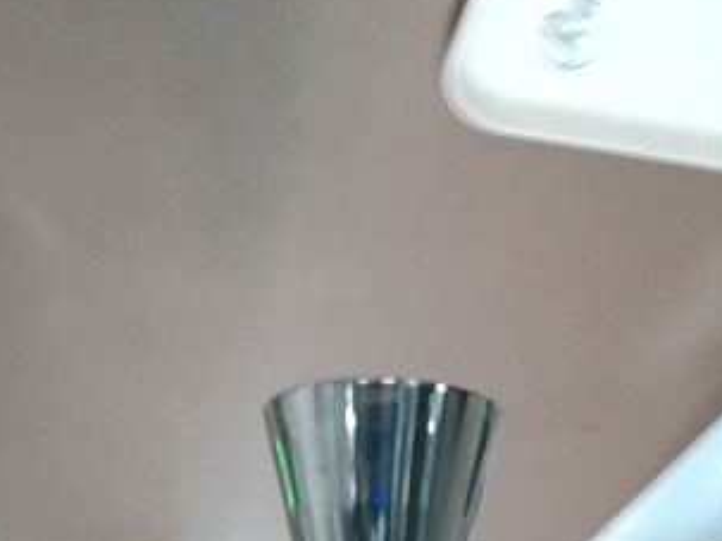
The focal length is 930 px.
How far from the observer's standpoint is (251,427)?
65.3 centimetres

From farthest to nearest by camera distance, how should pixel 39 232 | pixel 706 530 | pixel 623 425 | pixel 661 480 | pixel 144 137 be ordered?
1. pixel 706 530
2. pixel 661 480
3. pixel 623 425
4. pixel 39 232
5. pixel 144 137

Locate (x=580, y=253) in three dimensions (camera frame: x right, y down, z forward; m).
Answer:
(0.119, -0.009, 0.498)

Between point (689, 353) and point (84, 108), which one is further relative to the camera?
point (689, 353)

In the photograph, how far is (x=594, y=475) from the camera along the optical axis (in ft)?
2.402

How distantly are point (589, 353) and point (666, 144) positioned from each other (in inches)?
7.42

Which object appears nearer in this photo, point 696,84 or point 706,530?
point 696,84

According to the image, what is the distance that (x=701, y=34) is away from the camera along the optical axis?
380 mm

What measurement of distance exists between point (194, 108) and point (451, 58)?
0.113 metres

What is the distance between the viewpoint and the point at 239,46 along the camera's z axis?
1.278 feet

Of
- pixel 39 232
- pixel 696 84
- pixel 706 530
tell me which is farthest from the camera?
pixel 706 530

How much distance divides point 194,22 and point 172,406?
314 mm

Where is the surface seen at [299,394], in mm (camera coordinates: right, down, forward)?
(-10, 20, 148)

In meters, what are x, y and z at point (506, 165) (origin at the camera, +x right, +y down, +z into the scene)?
(0.070, -0.049, 0.444)

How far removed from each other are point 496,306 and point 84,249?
22.7 cm

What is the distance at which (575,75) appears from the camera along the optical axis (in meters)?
0.397

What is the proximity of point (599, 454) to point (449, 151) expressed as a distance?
0.358m

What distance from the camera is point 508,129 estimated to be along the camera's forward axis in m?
0.416

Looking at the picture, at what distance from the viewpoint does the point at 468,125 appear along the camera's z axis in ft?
1.387

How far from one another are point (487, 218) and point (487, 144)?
52 millimetres

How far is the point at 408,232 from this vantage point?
482 mm

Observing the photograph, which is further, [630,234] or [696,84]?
[630,234]

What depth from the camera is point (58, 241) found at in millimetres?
485
